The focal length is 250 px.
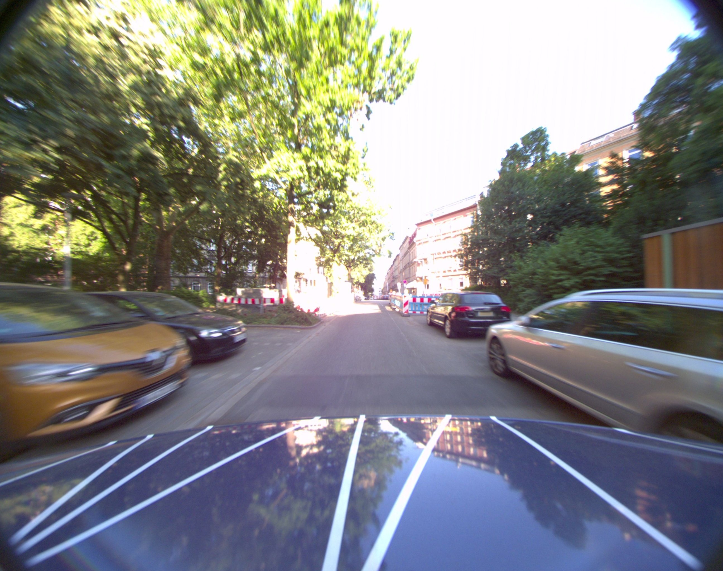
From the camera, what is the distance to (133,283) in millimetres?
15633

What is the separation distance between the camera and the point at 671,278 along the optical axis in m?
6.72

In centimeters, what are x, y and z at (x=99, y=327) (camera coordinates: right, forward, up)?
(-348, 335, -52)

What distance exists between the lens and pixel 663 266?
6.94m

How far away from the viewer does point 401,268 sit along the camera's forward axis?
79.0 meters

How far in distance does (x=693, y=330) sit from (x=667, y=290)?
7.59m

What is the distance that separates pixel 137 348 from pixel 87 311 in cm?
130

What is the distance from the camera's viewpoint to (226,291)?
62.6 ft

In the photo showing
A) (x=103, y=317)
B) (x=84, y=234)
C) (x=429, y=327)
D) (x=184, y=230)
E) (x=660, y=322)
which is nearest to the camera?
(x=660, y=322)

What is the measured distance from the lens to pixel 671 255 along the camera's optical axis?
6.72m

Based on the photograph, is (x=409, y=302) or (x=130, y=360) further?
(x=409, y=302)

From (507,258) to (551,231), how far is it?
2820 millimetres

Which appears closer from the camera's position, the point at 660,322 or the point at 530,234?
the point at 660,322

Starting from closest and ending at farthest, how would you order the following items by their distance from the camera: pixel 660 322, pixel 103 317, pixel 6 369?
pixel 660 322
pixel 6 369
pixel 103 317

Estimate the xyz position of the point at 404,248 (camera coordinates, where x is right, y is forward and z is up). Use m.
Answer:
(11.87, 72.50, 11.46)

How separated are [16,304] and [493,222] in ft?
64.4

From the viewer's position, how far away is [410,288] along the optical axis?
61286 millimetres

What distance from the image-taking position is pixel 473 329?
6.88m

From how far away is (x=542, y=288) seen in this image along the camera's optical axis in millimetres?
11501

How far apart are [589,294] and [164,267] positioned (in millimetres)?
22185

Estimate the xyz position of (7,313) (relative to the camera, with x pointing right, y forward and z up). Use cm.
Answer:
(-400, 286, -28)

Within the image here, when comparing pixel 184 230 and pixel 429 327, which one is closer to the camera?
pixel 429 327

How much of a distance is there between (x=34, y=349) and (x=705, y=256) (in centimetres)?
1208
